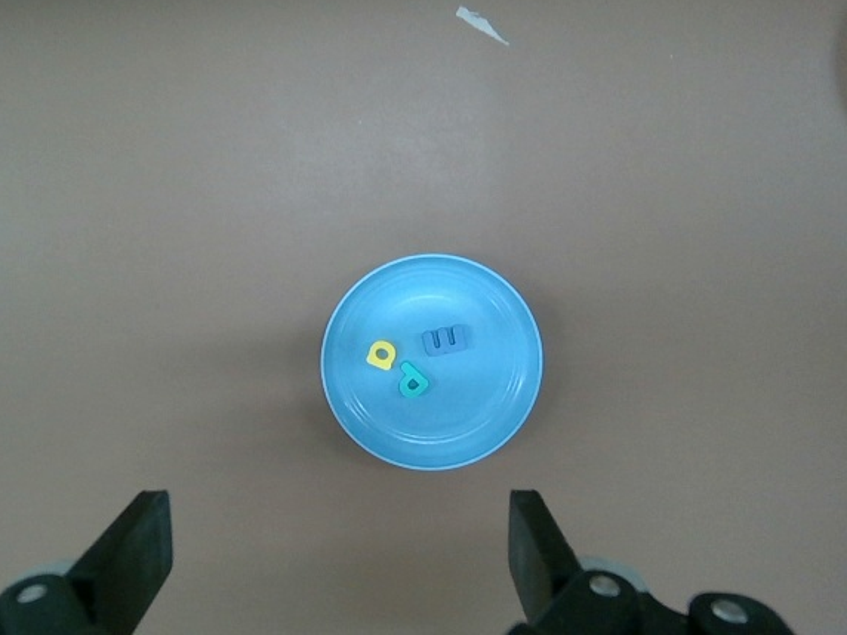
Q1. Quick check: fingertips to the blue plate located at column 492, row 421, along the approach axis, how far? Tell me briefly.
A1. About 35.4 cm, forward only.

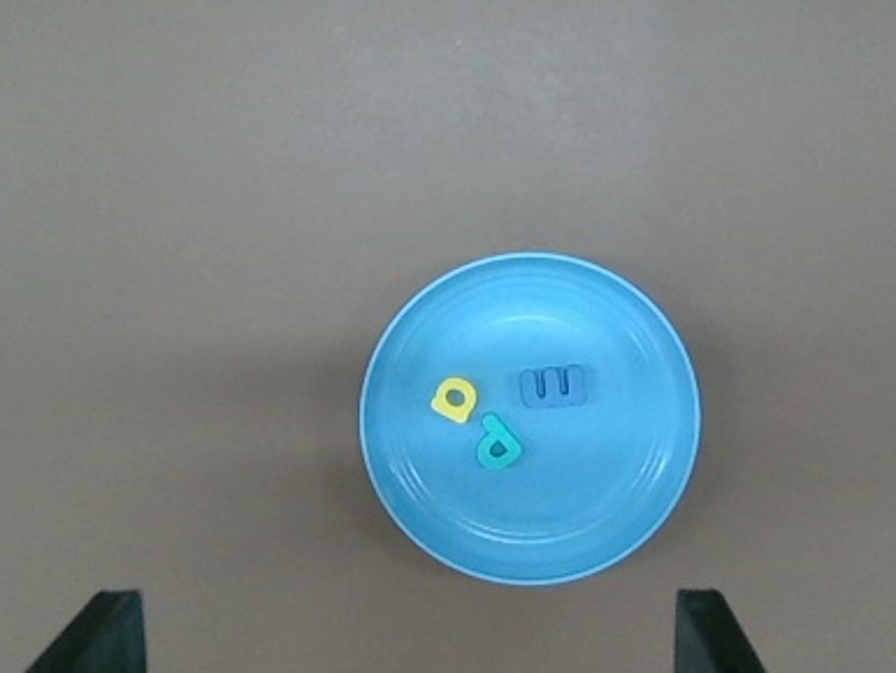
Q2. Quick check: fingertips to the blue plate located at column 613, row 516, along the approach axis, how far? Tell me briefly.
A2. About 36.3 cm, forward only.

